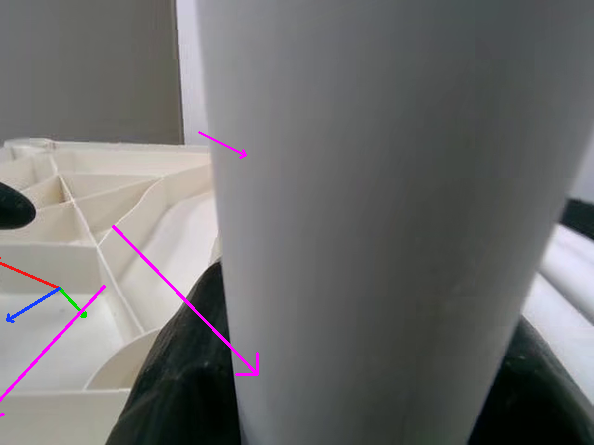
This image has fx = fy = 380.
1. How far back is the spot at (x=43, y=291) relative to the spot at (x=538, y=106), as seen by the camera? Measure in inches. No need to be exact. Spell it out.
Eight inches
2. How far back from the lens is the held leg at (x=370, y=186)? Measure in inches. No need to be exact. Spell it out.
Two inches
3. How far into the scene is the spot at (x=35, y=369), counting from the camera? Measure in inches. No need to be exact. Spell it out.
Eight inches
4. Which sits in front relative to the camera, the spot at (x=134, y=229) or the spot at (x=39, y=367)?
The spot at (x=39, y=367)
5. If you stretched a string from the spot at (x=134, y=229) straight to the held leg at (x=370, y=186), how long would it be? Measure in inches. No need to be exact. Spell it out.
Twelve inches
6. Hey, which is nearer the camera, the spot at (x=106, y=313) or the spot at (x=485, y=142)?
The spot at (x=485, y=142)
